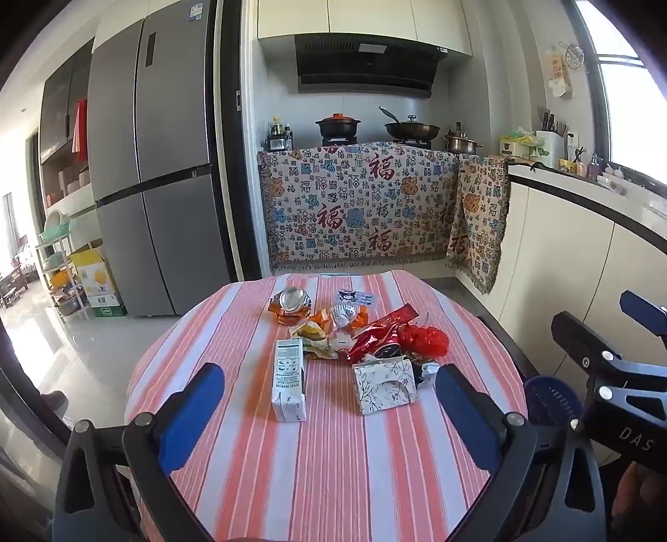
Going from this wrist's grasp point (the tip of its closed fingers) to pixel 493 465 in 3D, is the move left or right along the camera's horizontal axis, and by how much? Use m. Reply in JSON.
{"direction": "right", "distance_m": 0.053}

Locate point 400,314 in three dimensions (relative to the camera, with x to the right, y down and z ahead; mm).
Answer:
(116, 44, 400)

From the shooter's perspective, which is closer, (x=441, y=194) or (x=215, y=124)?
(x=215, y=124)

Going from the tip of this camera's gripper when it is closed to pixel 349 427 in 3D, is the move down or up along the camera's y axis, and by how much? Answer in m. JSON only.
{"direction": "down", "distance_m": 0.132}

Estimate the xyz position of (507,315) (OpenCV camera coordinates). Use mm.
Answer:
(724, 114, 843)

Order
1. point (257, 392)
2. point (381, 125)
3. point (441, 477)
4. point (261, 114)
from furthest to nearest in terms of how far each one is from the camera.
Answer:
point (381, 125), point (261, 114), point (257, 392), point (441, 477)

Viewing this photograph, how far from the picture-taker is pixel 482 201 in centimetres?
88.5

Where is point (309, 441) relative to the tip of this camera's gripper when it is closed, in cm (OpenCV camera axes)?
(-2.2, 14.2, 12.4)

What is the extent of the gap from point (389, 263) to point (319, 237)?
36.9cm

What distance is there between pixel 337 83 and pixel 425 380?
61.59 inches

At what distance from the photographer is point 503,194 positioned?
76.2 centimetres

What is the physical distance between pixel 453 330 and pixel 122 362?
4.447 ft

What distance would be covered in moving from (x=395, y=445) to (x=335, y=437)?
6.9 centimetres

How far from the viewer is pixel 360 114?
49.75 inches

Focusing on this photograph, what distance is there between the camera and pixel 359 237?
1.121 metres

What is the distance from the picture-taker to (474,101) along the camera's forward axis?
3.229 feet

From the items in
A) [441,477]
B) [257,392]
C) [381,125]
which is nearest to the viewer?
[441,477]

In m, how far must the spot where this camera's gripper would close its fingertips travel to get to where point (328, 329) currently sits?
0.286

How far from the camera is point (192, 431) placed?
7.6 centimetres

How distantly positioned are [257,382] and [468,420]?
0.312 meters

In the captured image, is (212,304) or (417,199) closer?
(212,304)

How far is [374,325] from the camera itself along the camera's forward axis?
1.189 ft

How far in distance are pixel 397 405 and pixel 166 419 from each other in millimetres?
282

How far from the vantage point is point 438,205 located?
106.2 centimetres

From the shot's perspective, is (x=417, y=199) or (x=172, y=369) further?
(x=417, y=199)

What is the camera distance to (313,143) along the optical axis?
1.339 meters

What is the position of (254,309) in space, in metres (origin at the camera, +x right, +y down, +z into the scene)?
(-0.150, 0.044, 0.498)
